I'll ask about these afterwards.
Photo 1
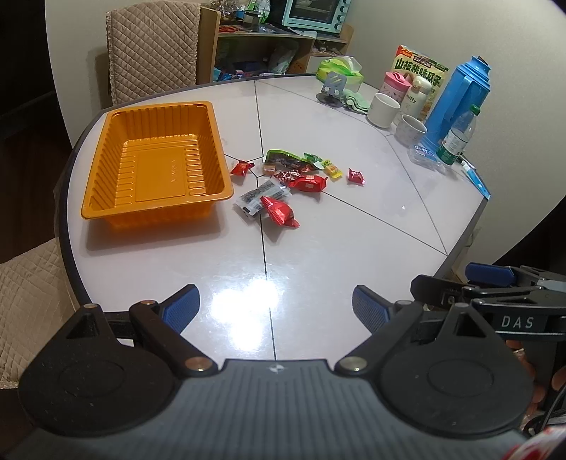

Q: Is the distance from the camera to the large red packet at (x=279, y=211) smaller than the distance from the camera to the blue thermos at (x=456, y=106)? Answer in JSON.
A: {"value": true}
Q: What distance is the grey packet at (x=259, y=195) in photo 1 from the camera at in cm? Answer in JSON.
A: {"value_cm": 41.7}
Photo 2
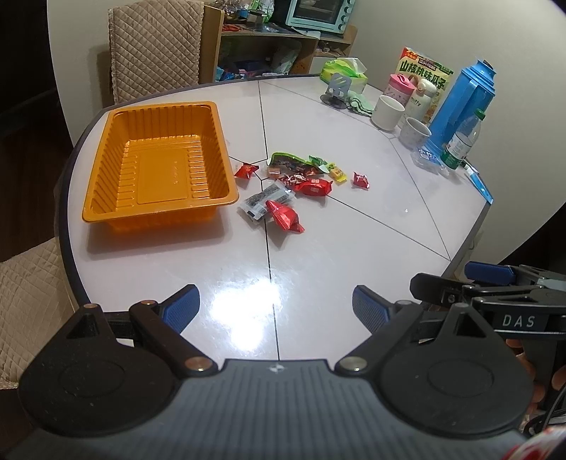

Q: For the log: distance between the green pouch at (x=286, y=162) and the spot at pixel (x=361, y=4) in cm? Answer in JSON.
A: {"value_cm": 142.1}
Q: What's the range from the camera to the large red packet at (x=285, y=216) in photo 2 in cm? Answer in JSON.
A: {"value_cm": 37.6}
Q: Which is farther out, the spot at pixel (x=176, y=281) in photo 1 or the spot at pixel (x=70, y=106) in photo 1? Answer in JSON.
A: {"value": "spot at pixel (x=70, y=106) in photo 1"}
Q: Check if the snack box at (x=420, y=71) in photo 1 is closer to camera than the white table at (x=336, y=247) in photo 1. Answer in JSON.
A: {"value": false}
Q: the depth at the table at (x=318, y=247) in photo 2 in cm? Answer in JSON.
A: {"value_cm": 40.9}
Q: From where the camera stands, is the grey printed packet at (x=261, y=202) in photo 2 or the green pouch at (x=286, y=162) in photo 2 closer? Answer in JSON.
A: {"value": "grey printed packet"}
